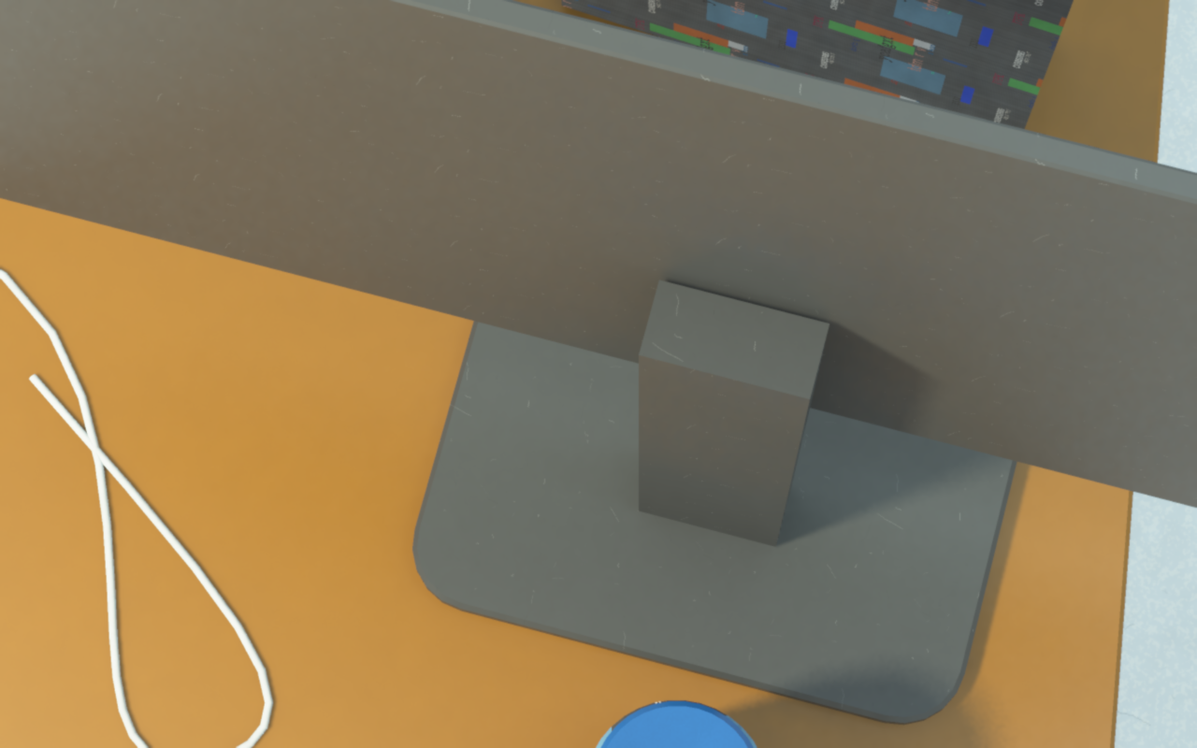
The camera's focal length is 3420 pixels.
[request] I need to know: is the monitor at x=733, y=274 over 70 cm from the camera?
A) Yes B) No
[reply] A
[request] Judging by depth only, is point x=792, y=65 nearer to the viewer than point x=624, y=288?
A) No B) Yes
[reply] A
[request] distance from camera to point x=909, y=436?
A) 218 cm B) 133 cm
[reply] B
[request] Depth reading at point x=583, y=509?
A) 133 cm B) 63 cm
[reply] A
